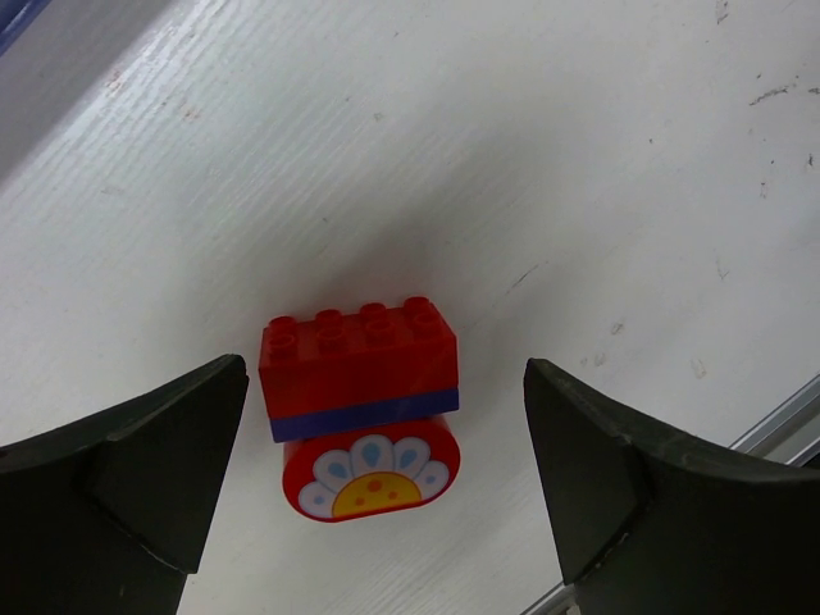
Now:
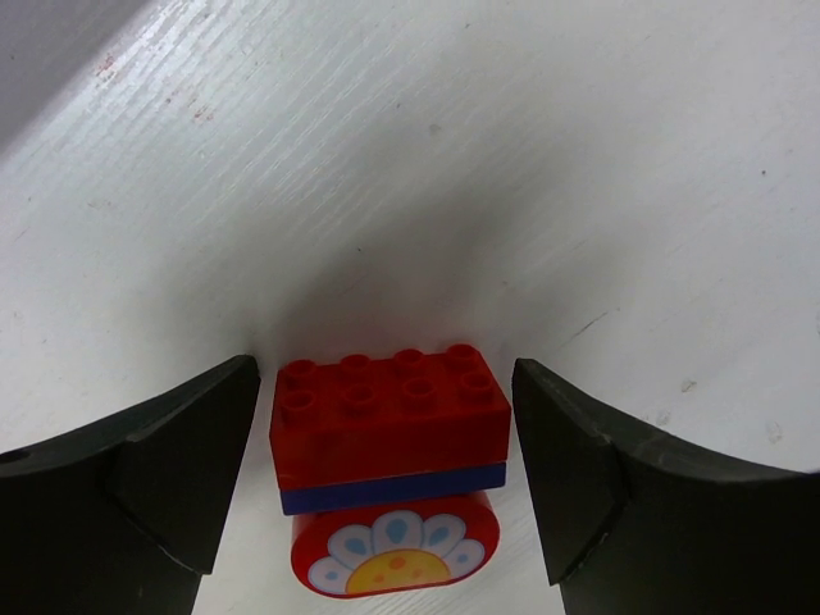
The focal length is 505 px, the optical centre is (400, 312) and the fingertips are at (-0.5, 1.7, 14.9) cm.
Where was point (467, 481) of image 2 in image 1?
[427, 405]
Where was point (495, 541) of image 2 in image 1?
[456, 462]
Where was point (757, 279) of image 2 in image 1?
[660, 232]
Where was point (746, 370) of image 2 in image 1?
[665, 312]
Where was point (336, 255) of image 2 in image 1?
[306, 225]
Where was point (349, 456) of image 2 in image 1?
[325, 386]
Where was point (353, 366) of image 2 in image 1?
[325, 317]
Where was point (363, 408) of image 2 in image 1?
[334, 342]
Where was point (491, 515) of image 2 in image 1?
[451, 437]
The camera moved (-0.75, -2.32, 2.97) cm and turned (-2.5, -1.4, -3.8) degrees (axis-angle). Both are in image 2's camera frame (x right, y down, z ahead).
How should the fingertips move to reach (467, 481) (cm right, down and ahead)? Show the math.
In image 1: (427, 405)
Lens distortion: small
Corrected for the turn = (427, 405) rotated by (2.5, 1.4, 3.8) degrees = (434, 384)
Shift in y = 384 - 481 = -97 px
Pixels from centre = 384 - 312 = 72 px
Depth = (focal length * move down - pixels from centre * move ahead) / shift = (505 * (-2.32) - 72 * 2.97) / (-97) = (-1171.6 - 213.84) / (-97) = -1385.44 / (-97) = 14.3 cm
Right of the camera = (x - centre x) * depth / focal length = (467 - 400) * 14.3 / 505 = 1.9 cm
Down from the camera = (y - centre y) * depth / focal length = (481 - 312) * 14.3 / 505 = 4.8 cm
From the fingertips = (right, down, depth) - fingertips = (1.9, 4.8, 14.3) - (-0.5, 1.7, 14.9) = (2.4, 3.1, -0.6) cm
Between the fingers? maybe
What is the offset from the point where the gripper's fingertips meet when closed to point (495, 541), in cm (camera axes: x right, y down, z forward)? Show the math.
In image 1: (456, 462)
Lens distortion: small
Corrected for the turn = (456, 462) rotated by (2.5, 1.4, 3.8) degrees = (459, 442)
Shift in y = 442 - 541 = -99 px
Pixels from centre = 442 - 312 = 130 px
Depth = (focal length * move down - pixels from centre * move ahead) / shift = (505 * (-2.32) - 130 * 2.97) / (-99) = (-1171.6 - 386.1) / (-99) = -1557.7 / (-99) = 15.7 cm
Right of the camera = (x - centre x) * depth / focal length = (495 - 400) * 15.7 / 505 = 3.0 cm
Down from the camera = (y - centre y) * depth / focal length = (541 - 312) * 15.7 / 505 = 7.1 cm
From the fingertips = (right, down, depth) - fingertips = (3.0, 7.1, 15.7) - (-0.5, 1.7, 14.9) = (3.5, 5.4, 0.8) cm
Between the fingers? no
